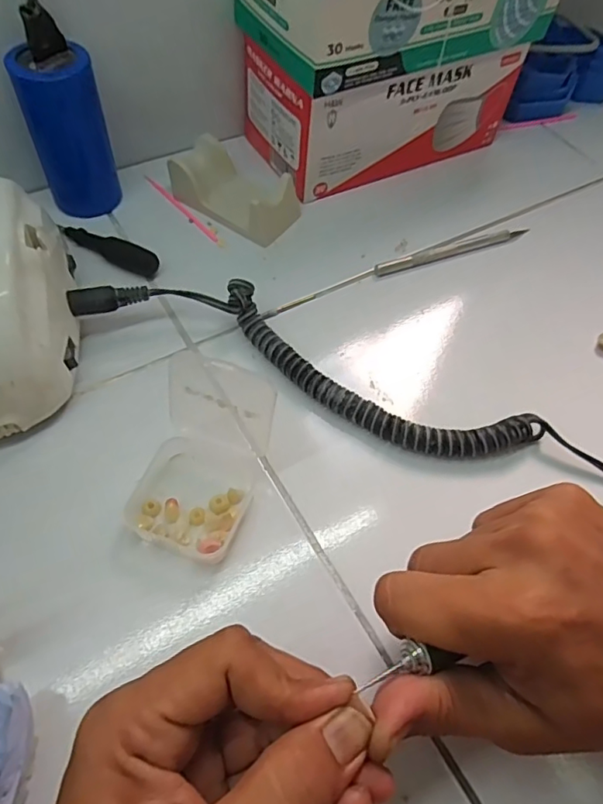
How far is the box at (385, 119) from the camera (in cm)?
43.2
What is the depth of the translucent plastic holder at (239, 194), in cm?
40.7
